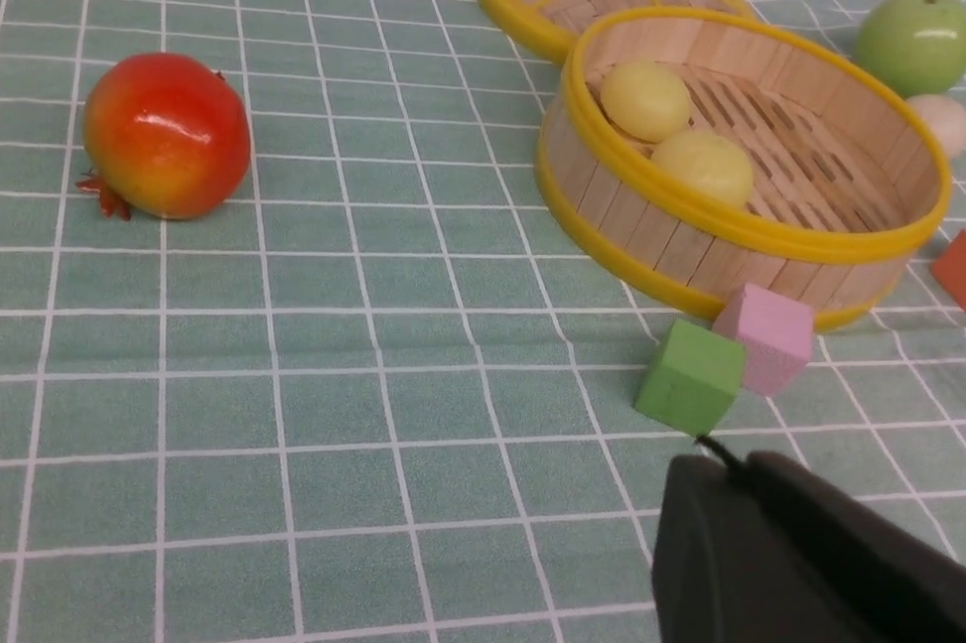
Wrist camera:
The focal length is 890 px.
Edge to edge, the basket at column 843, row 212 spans 0.192 metres.
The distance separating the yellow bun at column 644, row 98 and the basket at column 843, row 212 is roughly 0.127 metres.
